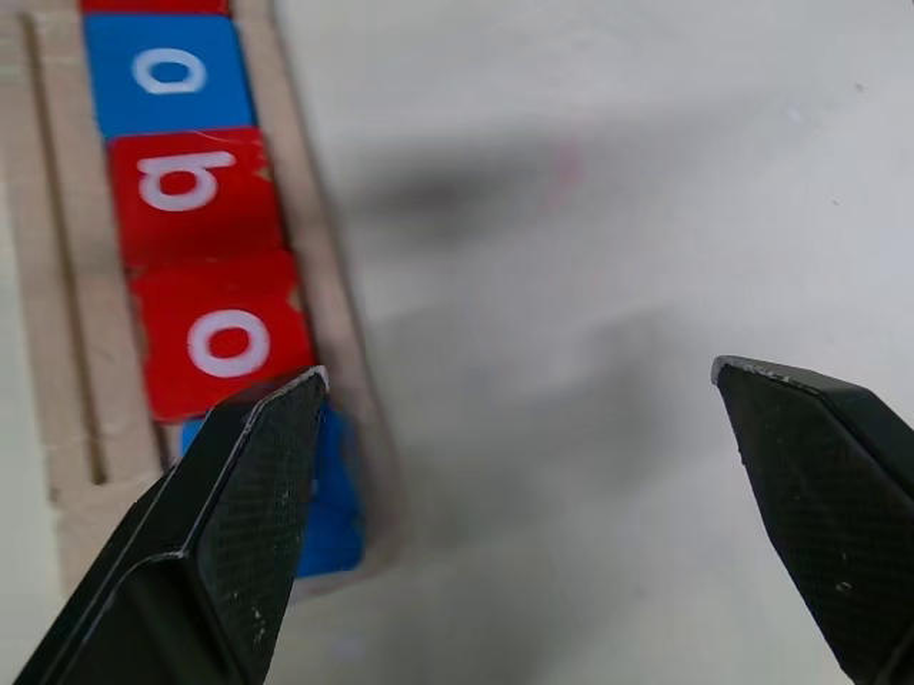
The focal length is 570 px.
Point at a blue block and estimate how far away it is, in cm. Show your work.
Position in the image: (166, 70)
Edge pixels: (92, 77), (241, 63)
Size in pixels = √((241 − 92)² + (77 − 63)²) = 150 px
True size ≈ 3.4 cm
Depth = focal length × true size ÷ size in pixels = 570 × 3.4 ÷ 150 = 12.9 cm
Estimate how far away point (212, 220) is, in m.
0.127
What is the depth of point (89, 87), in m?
0.133
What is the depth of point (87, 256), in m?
0.126
